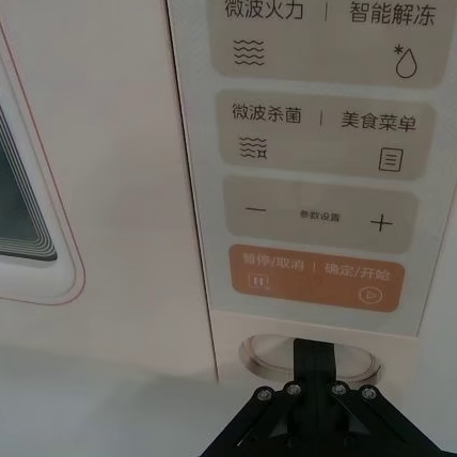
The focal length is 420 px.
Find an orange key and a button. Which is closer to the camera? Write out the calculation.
Orange key: at (314, 279), depth: about 14.2 cm
Button: at (353, 360), depth: about 16.3 cm
Comparison: 14.2 < 16.3
Answer: orange key
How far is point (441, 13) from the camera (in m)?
0.093
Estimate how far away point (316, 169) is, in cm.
11.9
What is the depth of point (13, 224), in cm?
16.2
